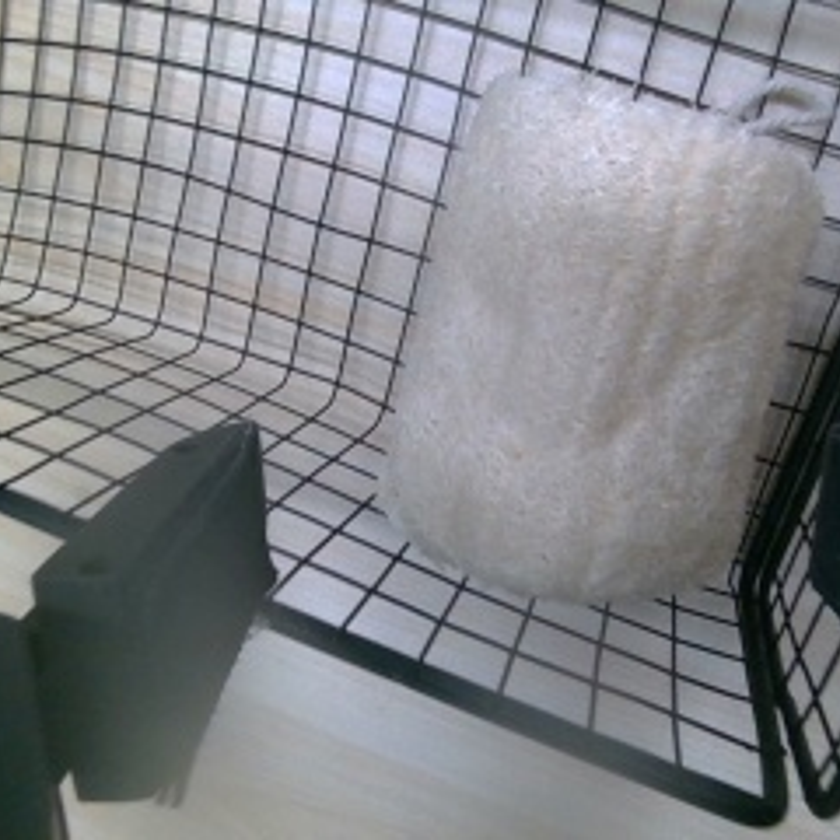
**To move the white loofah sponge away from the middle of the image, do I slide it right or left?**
right

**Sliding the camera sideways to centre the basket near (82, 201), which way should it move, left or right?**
left

